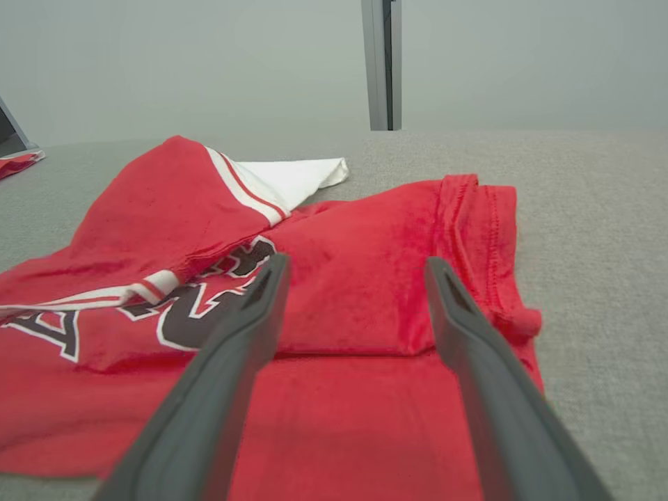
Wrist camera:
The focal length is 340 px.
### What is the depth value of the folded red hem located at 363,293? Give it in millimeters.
167 millimeters.

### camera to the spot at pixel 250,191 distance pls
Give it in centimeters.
24.1 centimeters.

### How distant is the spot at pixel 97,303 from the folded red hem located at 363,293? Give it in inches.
5.6 inches.

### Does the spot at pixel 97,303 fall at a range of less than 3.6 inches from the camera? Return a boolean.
False

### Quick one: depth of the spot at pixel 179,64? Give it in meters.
0.720 meters.

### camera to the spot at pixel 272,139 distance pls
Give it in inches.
15.9 inches.

